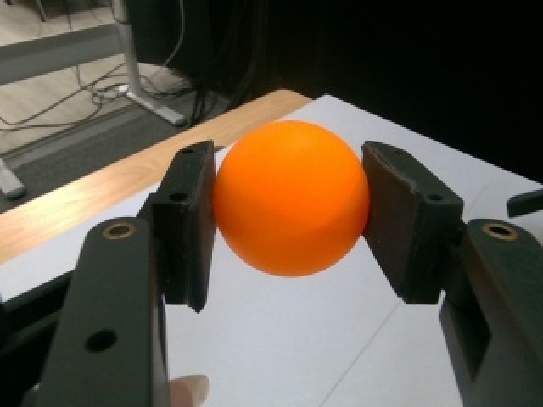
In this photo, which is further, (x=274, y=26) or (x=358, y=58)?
(x=274, y=26)

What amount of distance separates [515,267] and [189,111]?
2.150 m

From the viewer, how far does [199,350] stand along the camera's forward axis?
29.9 centimetres

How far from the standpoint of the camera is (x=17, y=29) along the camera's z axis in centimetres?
285.2

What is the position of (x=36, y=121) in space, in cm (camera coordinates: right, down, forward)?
(-124.1, -43.5, 190.7)

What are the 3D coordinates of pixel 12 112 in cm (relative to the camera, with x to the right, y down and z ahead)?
(-140.7, -49.4, 195.9)

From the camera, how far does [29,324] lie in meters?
0.067

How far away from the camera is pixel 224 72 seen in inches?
77.74

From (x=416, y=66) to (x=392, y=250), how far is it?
1343mm

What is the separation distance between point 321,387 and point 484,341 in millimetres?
242

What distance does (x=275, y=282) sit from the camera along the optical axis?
355 mm

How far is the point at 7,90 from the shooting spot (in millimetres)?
2141

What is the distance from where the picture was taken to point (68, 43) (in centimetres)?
169.6

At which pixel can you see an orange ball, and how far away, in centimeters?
[292, 197], 8.7 centimeters

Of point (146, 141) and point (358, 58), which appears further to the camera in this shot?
point (146, 141)

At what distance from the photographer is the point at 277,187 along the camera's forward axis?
0.087 metres

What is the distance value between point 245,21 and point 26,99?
136.3cm

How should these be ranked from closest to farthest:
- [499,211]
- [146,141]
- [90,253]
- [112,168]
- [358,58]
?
[90,253] < [499,211] < [112,168] < [358,58] < [146,141]
